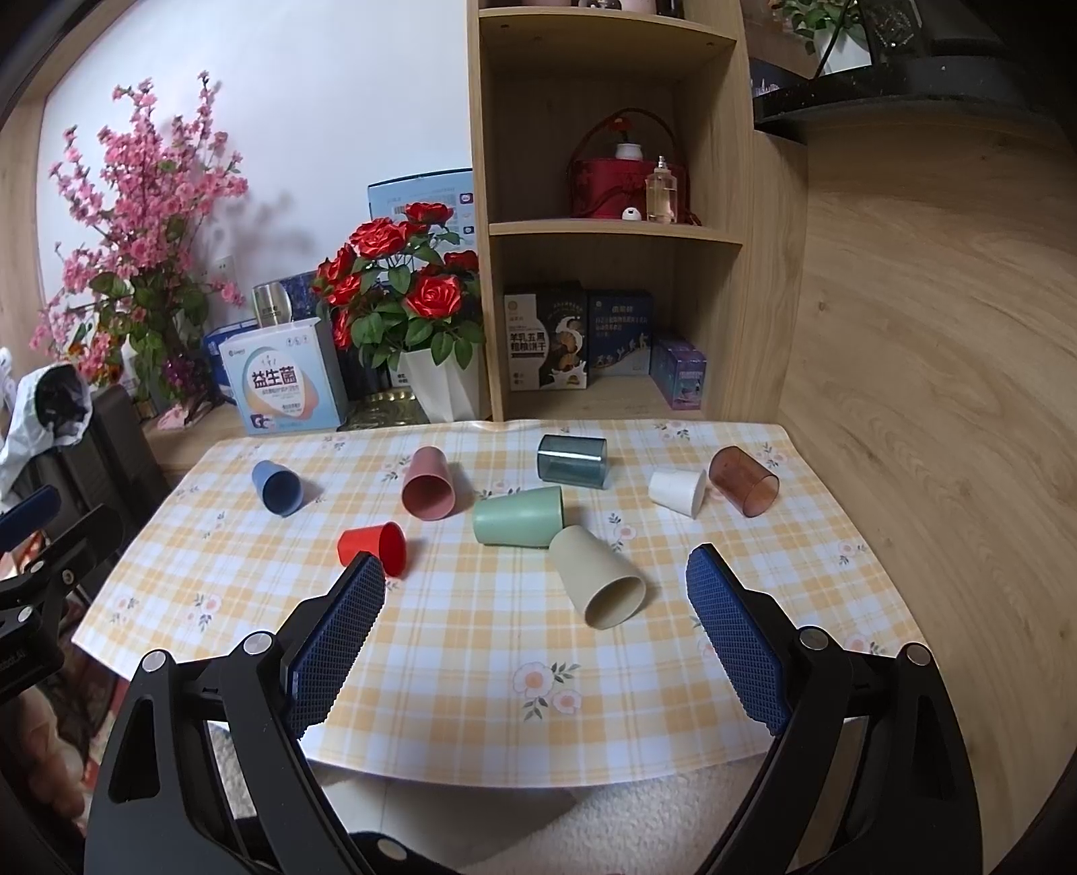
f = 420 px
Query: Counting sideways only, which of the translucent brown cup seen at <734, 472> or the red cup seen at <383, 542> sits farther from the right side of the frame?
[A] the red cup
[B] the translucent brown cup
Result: [A]
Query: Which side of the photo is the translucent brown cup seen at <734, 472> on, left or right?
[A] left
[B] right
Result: [B]
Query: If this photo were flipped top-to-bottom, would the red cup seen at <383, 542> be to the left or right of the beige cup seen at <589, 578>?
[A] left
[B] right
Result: [A]
